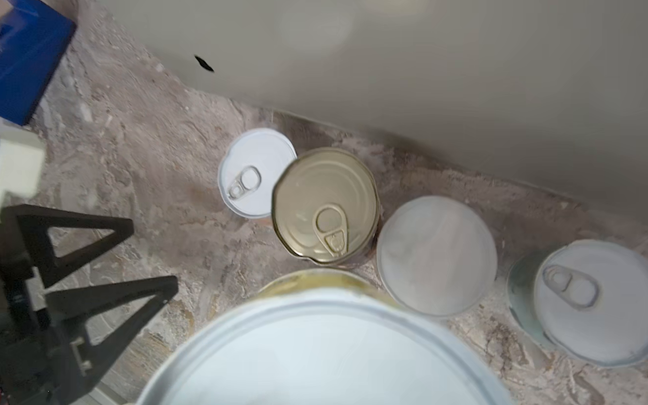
1. How far from the camera would you say the point at (58, 107) is?
A: 0.067 meters B: 0.429 meters C: 0.125 meters D: 0.231 meters
B
2. How far from the camera would you say the point at (416, 229) is?
A: 0.123 meters B: 0.223 meters
B
3. Could you estimate how far the point at (208, 152) is from the camera?
A: 0.368 meters B: 0.179 meters
A
4. Estimate the camera's range to the point at (249, 27).
A: 0.117 meters B: 0.224 meters
B
5. farther from camera: the point at (235, 124) or the point at (448, 216)?
A: the point at (448, 216) B: the point at (235, 124)
B
6. Tell me the distance from the viewpoint to the point at (610, 189).
A: 0.469 meters B: 0.245 meters
B
7. If you stretched a string from the point at (416, 229) straight to the point at (249, 27), how long would it be?
A: 0.116 meters B: 0.249 meters C: 0.170 meters
C
8. how far away is the point at (58, 107) from the point at (448, 216)
A: 0.319 meters B: 0.499 meters
B
